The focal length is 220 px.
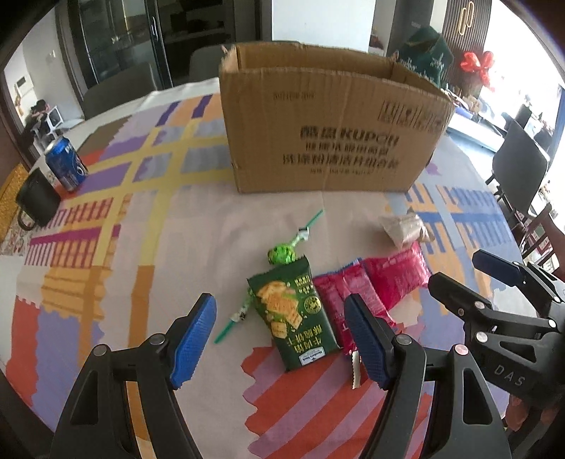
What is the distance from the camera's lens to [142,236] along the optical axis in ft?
0.73

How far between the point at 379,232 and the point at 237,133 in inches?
7.15

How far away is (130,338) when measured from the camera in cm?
16.4

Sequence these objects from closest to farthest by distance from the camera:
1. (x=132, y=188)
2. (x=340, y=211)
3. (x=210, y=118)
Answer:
(x=340, y=211), (x=132, y=188), (x=210, y=118)

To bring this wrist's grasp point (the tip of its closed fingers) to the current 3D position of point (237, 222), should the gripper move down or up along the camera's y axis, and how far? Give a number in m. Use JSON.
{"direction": "up", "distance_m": 0.054}

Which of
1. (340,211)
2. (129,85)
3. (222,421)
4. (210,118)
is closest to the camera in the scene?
(222,421)

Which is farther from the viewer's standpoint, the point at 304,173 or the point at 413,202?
the point at 413,202

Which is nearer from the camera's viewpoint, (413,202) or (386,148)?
(386,148)

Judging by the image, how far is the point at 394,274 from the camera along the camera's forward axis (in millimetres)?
179

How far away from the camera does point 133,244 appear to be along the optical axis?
0.712 ft

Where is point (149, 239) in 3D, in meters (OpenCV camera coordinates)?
(-0.152, -0.001, 0.221)

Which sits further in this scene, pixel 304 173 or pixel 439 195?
pixel 439 195

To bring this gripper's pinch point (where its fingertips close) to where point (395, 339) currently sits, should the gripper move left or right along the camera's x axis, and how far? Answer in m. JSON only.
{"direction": "right", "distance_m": 0.044}

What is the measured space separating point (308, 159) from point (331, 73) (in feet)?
0.30

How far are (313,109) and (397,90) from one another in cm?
7.7

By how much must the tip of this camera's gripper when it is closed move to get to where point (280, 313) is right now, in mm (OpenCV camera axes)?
(1, 22, 31)

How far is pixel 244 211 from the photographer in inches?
9.45

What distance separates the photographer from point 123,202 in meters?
0.25

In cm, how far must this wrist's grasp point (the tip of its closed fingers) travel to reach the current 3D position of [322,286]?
6.8

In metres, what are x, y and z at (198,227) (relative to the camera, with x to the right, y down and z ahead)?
(-0.090, -0.014, 0.229)

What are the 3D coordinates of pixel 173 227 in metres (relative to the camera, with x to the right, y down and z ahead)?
(-0.123, -0.014, 0.229)

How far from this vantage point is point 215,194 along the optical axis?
0.25m

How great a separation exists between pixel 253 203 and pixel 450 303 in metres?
0.21

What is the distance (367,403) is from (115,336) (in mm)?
254

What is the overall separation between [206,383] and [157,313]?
8.2 cm

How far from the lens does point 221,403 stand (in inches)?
5.59

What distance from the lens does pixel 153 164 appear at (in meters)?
0.29
